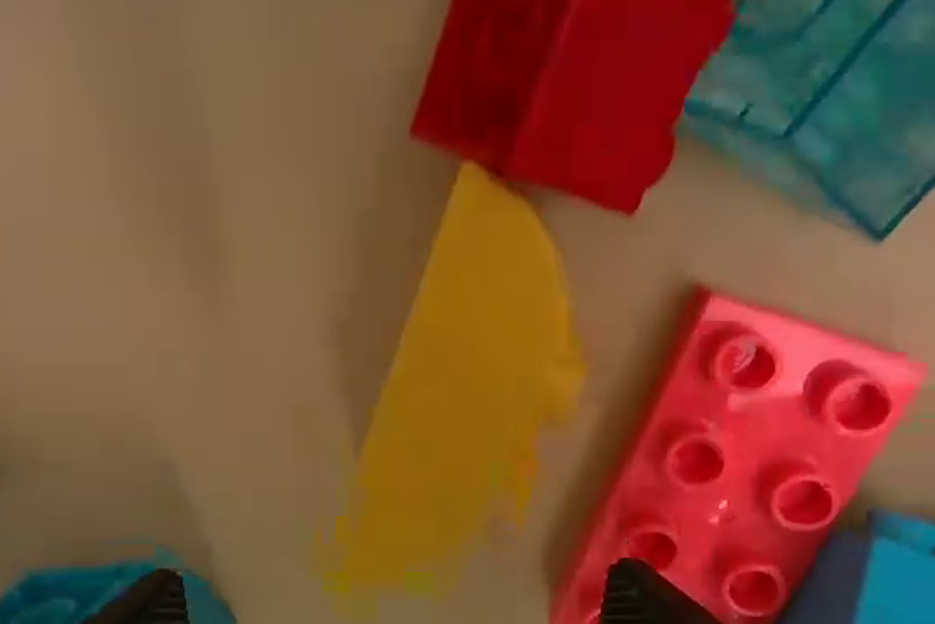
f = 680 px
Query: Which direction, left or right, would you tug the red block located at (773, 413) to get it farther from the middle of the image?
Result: right
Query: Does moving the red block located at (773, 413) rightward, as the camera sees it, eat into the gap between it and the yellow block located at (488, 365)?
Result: no
